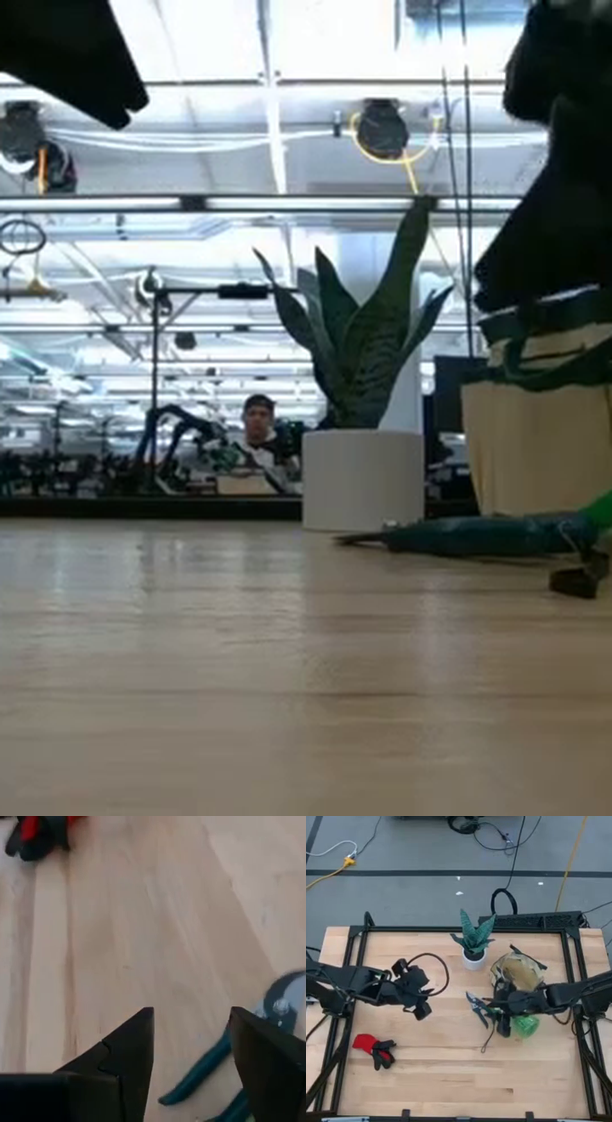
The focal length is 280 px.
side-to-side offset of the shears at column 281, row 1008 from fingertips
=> right: 3.4 in
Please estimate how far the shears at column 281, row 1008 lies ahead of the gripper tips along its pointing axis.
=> approximately 4.0 in
